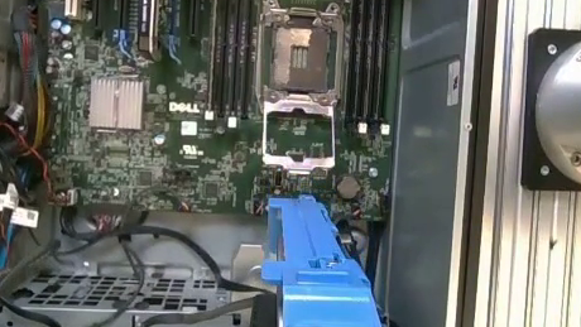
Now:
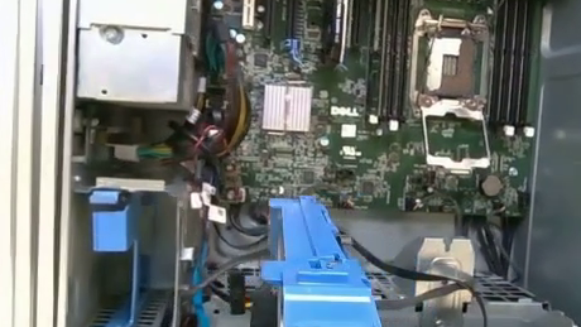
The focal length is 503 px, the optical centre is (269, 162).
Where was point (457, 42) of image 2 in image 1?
[307, 32]
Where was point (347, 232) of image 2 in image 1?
[192, 238]
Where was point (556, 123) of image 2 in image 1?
[412, 119]
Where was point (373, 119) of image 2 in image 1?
[208, 115]
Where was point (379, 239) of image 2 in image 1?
[228, 245]
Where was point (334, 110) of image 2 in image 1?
[172, 106]
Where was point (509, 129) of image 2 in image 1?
[362, 126]
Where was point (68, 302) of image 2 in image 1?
out of view
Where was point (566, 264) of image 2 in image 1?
[411, 274]
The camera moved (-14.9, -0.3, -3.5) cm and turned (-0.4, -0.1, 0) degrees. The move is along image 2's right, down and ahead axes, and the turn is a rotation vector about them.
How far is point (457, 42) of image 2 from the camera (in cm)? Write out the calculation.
Match in image 1: (307, 32)
Lens distortion: small
Without the rotation = (307, 32) rotated by (0.4, 0.1, 0) degrees = (308, 28)
Parallax in x = 308 − 457 = -149 px
Pixels from centre = 308 − 269 = 39 px
Depth = (focal length × move right − pixels from centre × move ahead) / parallax = (503 × (-14.9) − 39 × (-3.5)) / (-149) = (-7494.7 − (-136.5)) / (-149) = -7358.2 / (-149) = 49.4 cm
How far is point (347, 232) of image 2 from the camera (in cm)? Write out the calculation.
Match in image 1: (192, 238)
Lens distortion: small
Without the rotation = (192, 238) rotated by (0.4, 0.1, 0) degrees = (193, 234)
Parallax in x = 193 − 347 = -154 px
Pixels from centre = 193 − 269 = -76 px
Depth = (focal length × move right − pixels from centre × move ahead) / parallax = (503 × (-14.9) − (-76) × (-3.5)) / (-154) = (-7494.7 − 266) / (-154) = -7760.7 / (-154) = 50.4 cm
